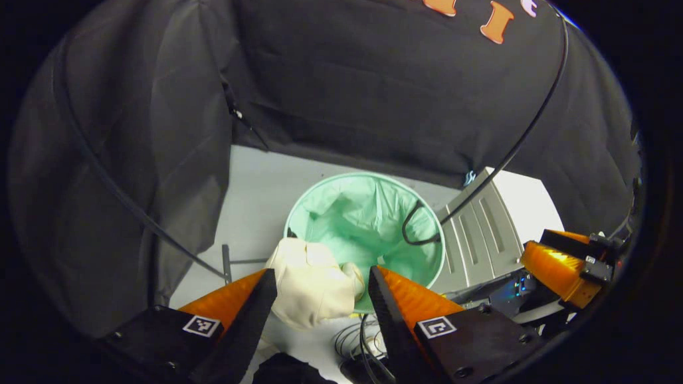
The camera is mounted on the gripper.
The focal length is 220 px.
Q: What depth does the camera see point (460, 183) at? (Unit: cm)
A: 118.0cm
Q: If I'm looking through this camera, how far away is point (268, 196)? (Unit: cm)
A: 100.4cm
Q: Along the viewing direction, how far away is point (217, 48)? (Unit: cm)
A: 52.5cm
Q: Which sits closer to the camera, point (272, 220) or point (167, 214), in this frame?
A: Point (167, 214)
